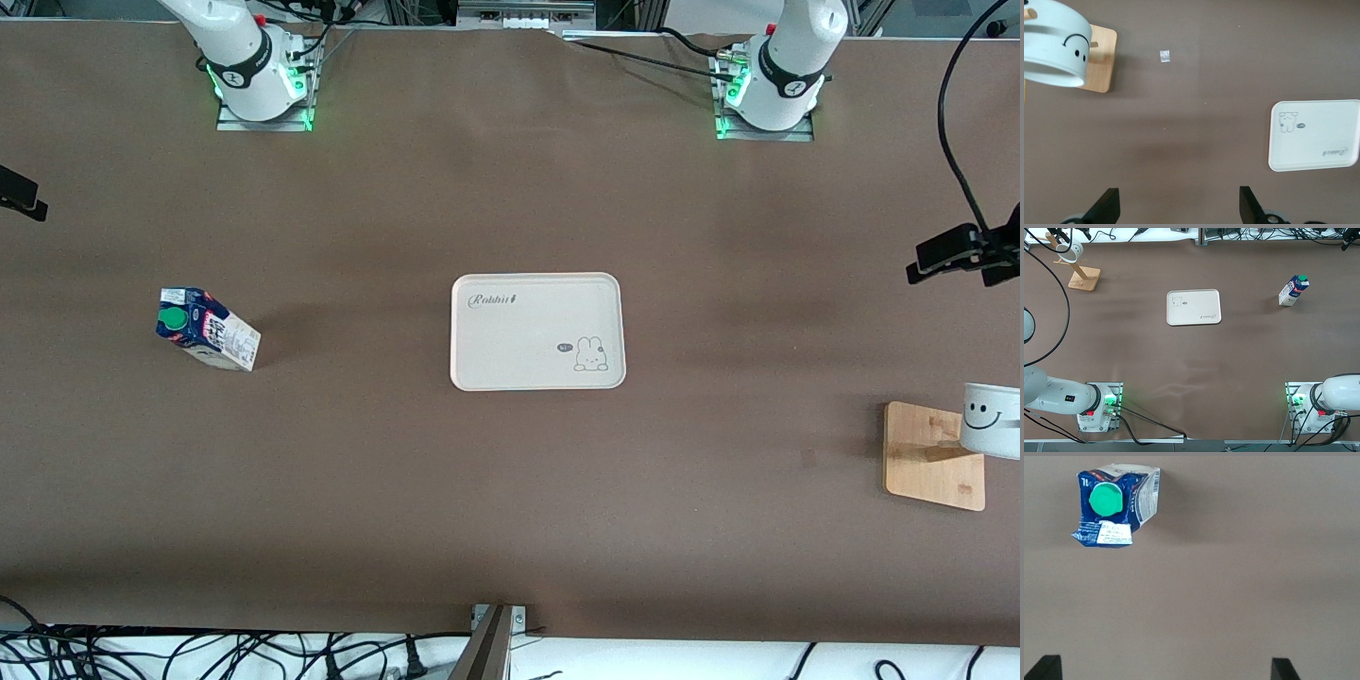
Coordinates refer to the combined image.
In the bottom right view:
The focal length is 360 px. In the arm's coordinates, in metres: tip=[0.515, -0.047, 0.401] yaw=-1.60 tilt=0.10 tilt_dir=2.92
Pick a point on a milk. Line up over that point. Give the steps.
Milk: at (1116, 507)
Where the gripper would land: (1188, 520)
Offset right in the picture: about -0.067 m
Offset up in the picture: about 0.047 m
Picture right, in the arm's axes = (cos(yaw), sin(yaw)) = (cos(-1.60), sin(-1.60)) = (-0.029, -1.000)
Picture up, in the arm's axes = (-sin(yaw), cos(yaw)) = (1.000, -0.029)
Move = offset right * picture right + offset up * picture up = -0.067 * (-0.029, -1.000) + 0.047 * (1.000, -0.029) = (0.049, 0.066) m
Target = tip + move = (0.515, -0.047) + (0.049, 0.066) = (0.564, 0.019) m
Length of the move = sqrt(0.049^2 + 0.066^2) = 0.082 m
Lined up to begin with (within 0.02 m)? 0.082 >= 0.02, so no
